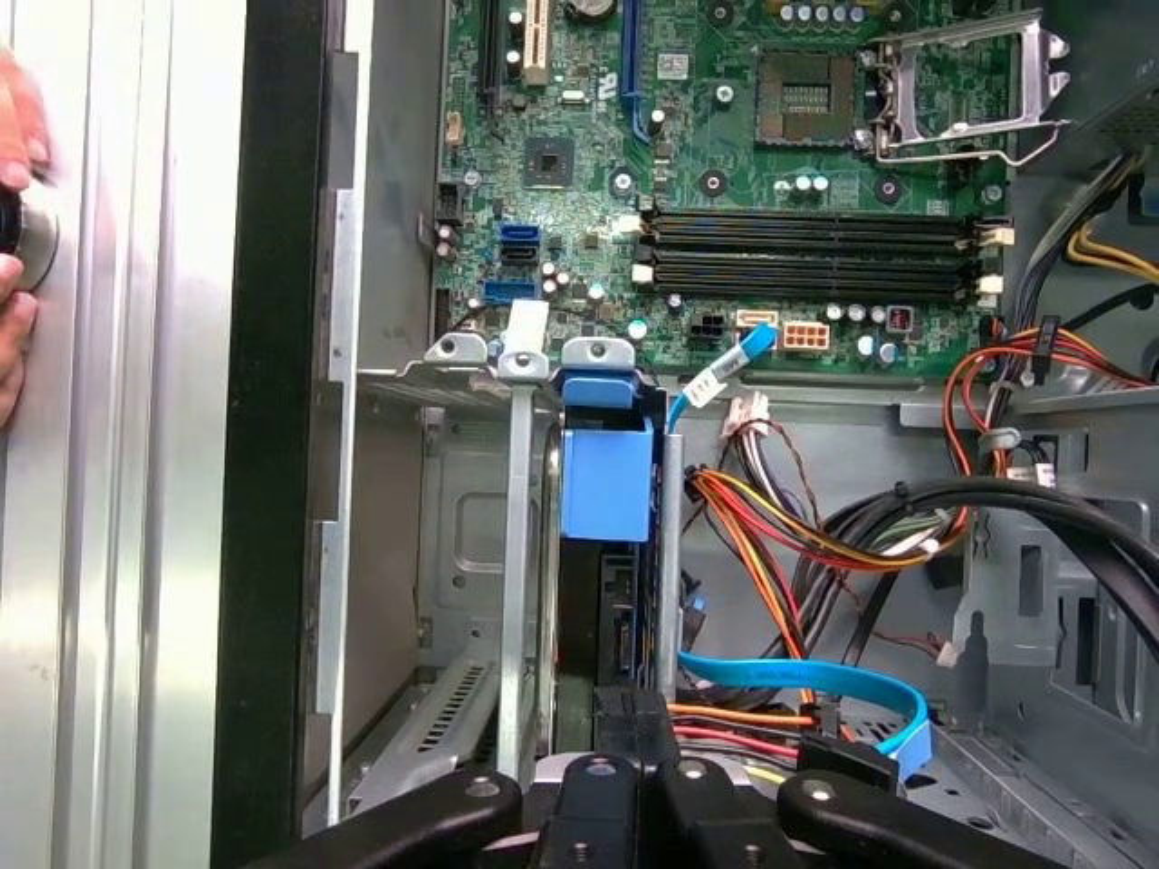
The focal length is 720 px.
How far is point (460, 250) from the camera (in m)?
0.316
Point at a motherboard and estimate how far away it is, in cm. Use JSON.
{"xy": [661, 171], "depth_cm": 31.3}
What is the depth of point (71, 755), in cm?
34.4
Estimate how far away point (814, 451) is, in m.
0.319
